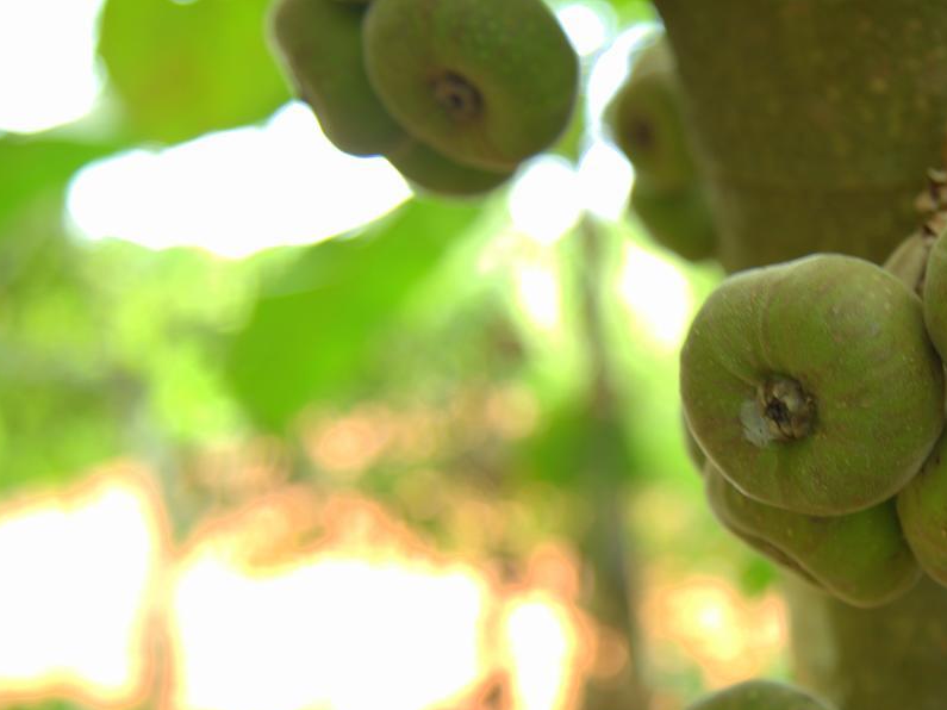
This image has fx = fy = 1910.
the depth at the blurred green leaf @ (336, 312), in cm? 76.5cm
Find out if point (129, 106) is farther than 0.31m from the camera Yep
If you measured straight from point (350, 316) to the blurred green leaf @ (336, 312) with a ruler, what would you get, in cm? 0.7cm
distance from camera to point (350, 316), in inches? 30.3in
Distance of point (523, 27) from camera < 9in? Nope
